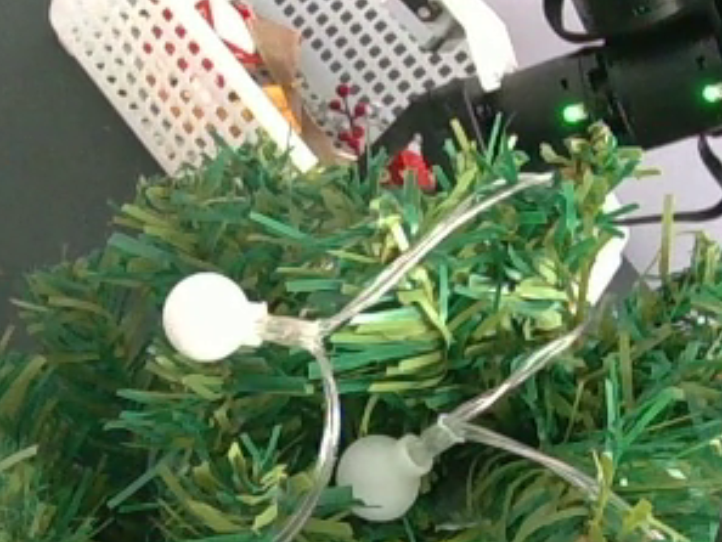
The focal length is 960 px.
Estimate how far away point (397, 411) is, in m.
0.180
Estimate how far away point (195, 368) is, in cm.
17.7
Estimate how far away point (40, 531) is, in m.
0.182
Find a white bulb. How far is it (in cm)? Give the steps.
Position in the image: (210, 319)
Edge pixels: (173, 292), (245, 346)
Span in the image = √((245 − 173)² + (346 − 292)²) = 90 px
Actual span ≈ 1.6 cm
Distance = focal length × actual span / span in the image = 960 × 1.6 / 90 = 17.1 cm
